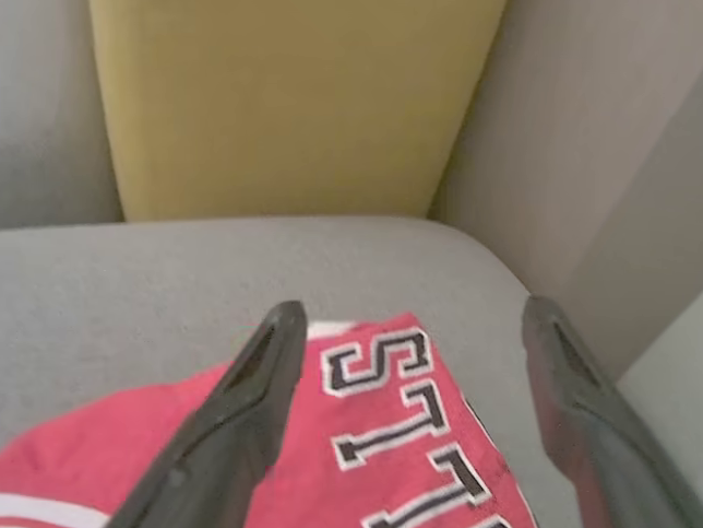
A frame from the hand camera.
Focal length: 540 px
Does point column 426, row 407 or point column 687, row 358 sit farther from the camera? Point column 687, row 358
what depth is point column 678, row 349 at Approximately 16 inches
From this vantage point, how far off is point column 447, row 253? Approximately 16 inches
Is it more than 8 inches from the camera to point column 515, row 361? Yes
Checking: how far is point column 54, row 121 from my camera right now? Approximately 19 inches
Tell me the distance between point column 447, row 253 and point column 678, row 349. Approximately 8 inches
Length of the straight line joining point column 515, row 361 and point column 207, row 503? Approximately 12 inches
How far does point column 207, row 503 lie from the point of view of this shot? Approximately 3 inches
